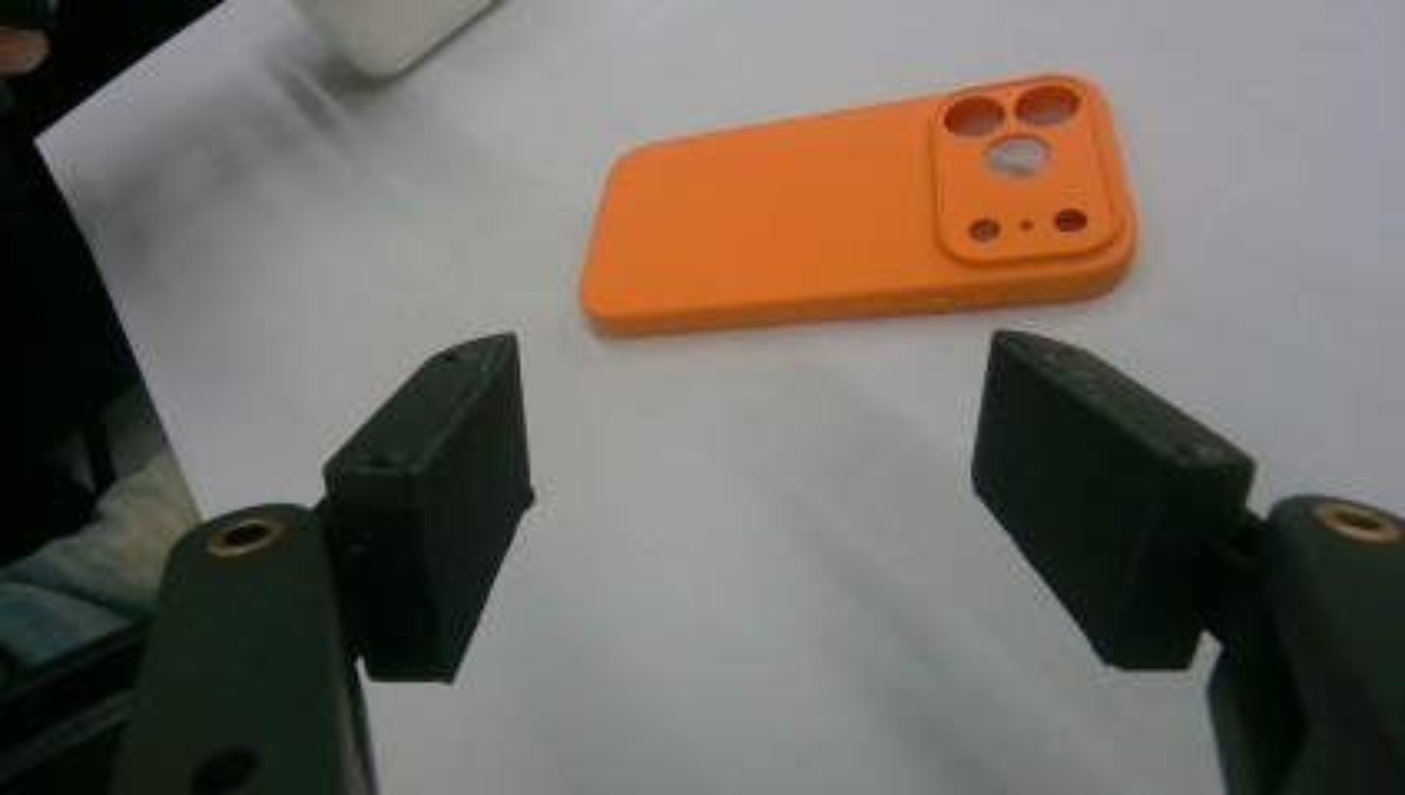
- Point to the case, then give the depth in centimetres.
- (830,207), 21 cm
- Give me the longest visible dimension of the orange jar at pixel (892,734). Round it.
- no orange jar in view
